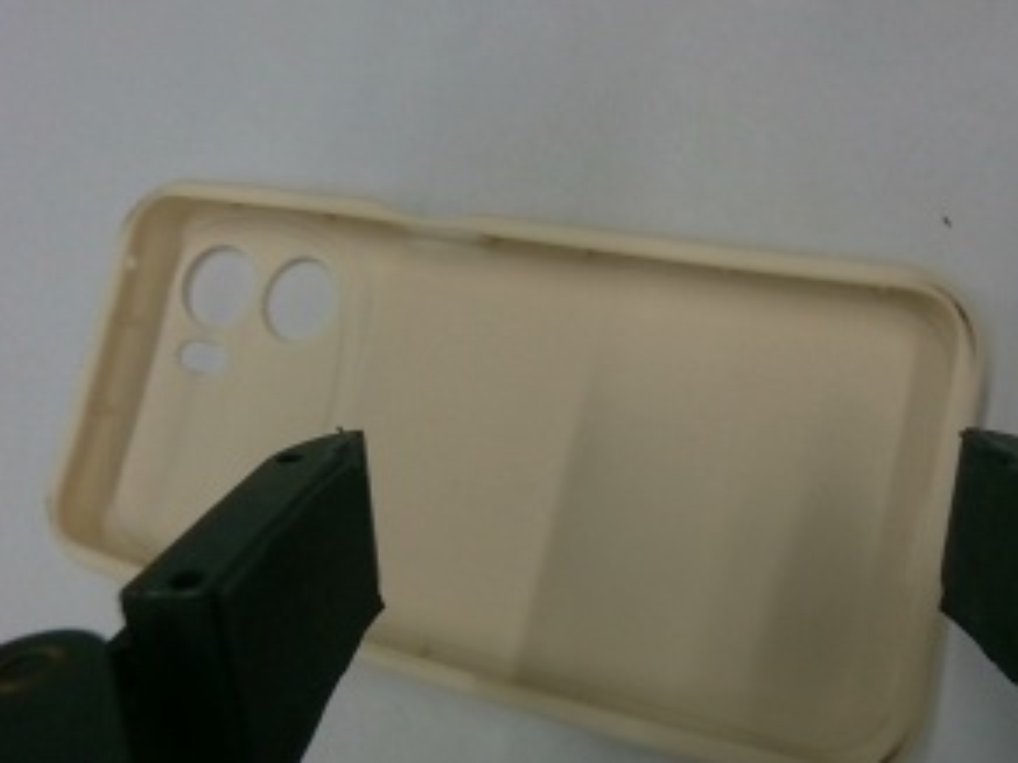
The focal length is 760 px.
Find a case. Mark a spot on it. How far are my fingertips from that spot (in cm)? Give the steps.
Where the fingertips would meet: at (665, 471), depth ~ 11.4 cm
Case: at (526, 481), depth ~ 14.0 cm
Ahead = object depth - fingertip depth = 14.0 - 11.4 = 2.6 cm
Right of the fingertips ~ -2.3 cm
Down from the fingertips ~ 0.4 cm
Distance = sqrt(ahead**2 + right**2 + down**2) = sqrt(2.6**2 + (-2.3)**2 + 0.4**2) = 3.5 cm
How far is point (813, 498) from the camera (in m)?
0.13
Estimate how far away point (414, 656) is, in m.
0.14
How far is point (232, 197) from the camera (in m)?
0.16
